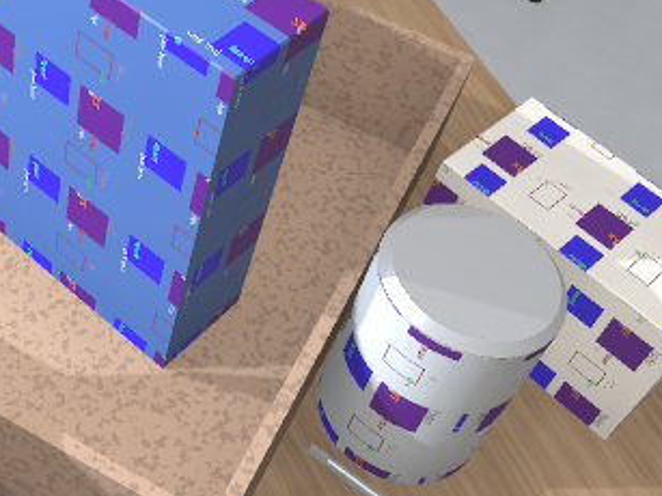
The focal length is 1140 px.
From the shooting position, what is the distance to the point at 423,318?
439 mm

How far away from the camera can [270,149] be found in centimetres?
45.7

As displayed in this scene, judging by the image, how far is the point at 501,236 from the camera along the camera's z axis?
474 mm

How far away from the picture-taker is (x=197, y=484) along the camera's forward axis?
490mm

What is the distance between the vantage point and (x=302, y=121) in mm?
643

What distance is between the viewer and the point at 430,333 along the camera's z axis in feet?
1.44

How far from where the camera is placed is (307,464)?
1.685 ft
